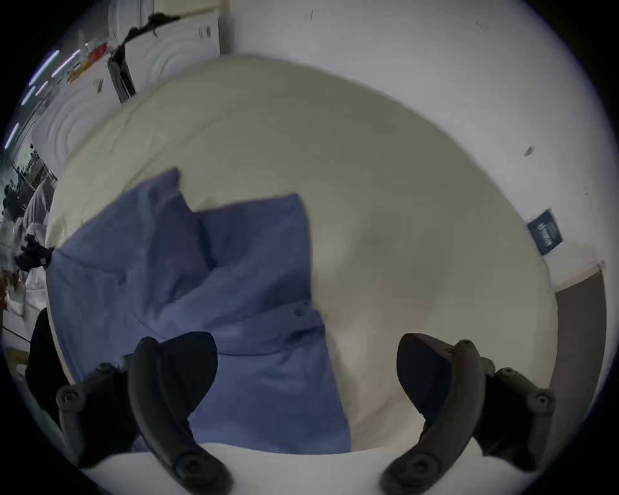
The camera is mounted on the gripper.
I want the one farther from the camera, the spot at (339, 109) or the spot at (368, 325). Reply in plain English.

Probably the spot at (339, 109).

What's the depth of the spot at (230, 328) in this frame (cm)? Reply in plain English.

13.6 centimeters from the camera.

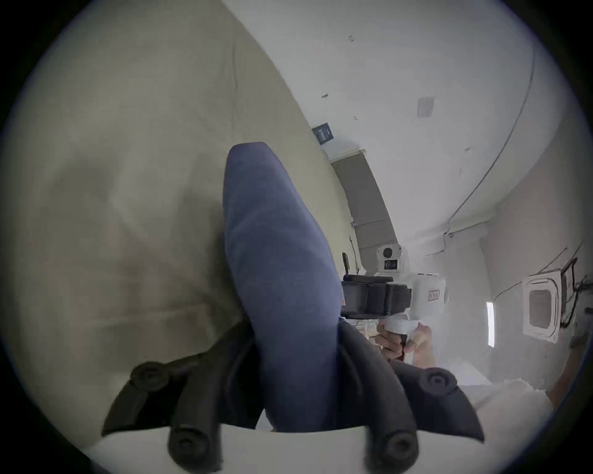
I want the one farther from the camera, the spot at (353, 144) or the spot at (216, 190). Reply in plain English.

Probably the spot at (353, 144).

What's the depth of the spot at (347, 142) in this frame (cm)? Reply in plain English.

130.1 centimeters from the camera.

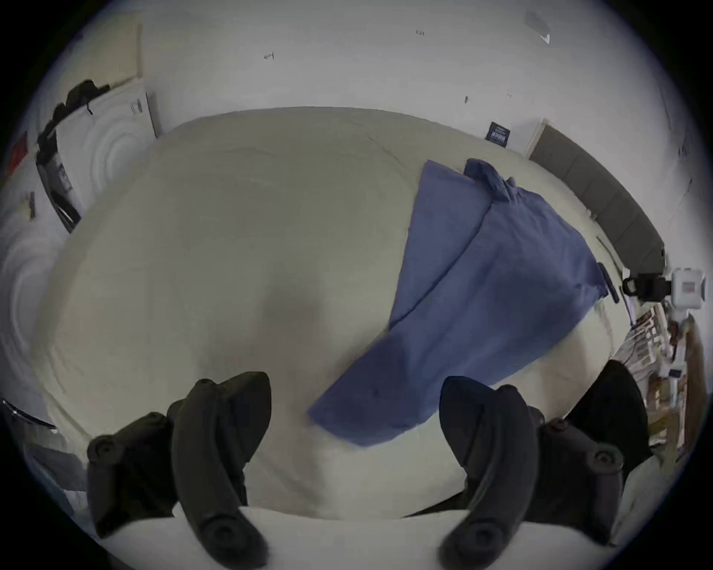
I want the one farther from the camera, the spot at (308, 448) or the spot at (222, 270). Reply in plain English.

Probably the spot at (222, 270).

What's the depth of the spot at (482, 192) in this frame (cm)? Reply in plain English.

34.6 centimeters from the camera.

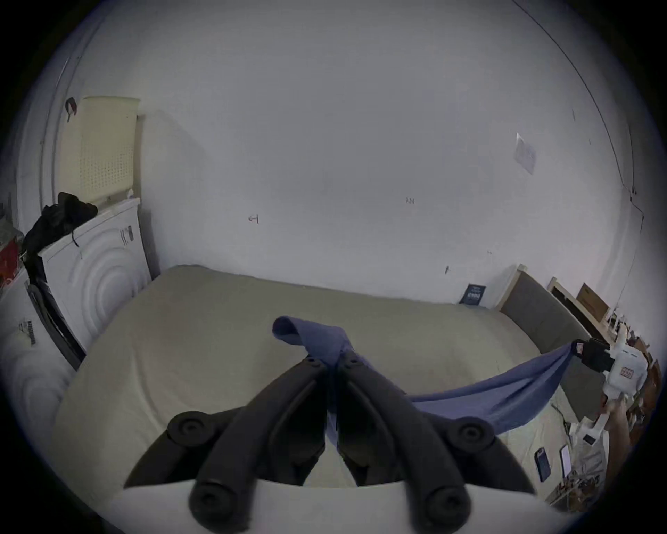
I want the one farther from the camera, the spot at (217, 327) or the spot at (372, 328). Reply in plain English.

Probably the spot at (372, 328).

What's the depth of the spot at (246, 153) in this frame (cm)? Reply in plain English.

65.3 centimeters from the camera.

